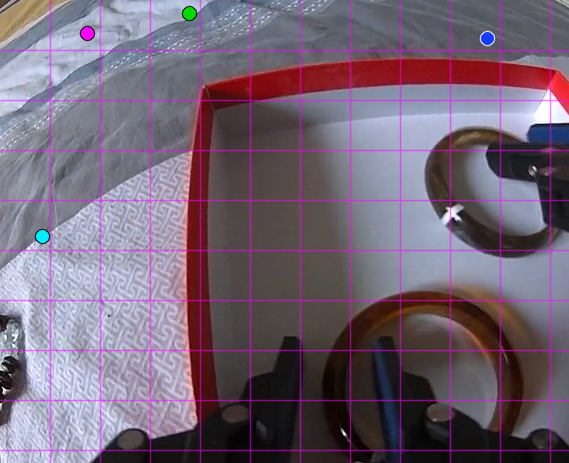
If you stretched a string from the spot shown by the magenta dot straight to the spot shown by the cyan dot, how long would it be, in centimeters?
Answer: 41.6
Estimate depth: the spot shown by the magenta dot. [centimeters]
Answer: 41.9
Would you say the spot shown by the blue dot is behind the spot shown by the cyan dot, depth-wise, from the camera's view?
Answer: yes
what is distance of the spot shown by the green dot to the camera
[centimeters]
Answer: 35.1
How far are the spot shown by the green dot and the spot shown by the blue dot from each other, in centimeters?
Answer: 32.2
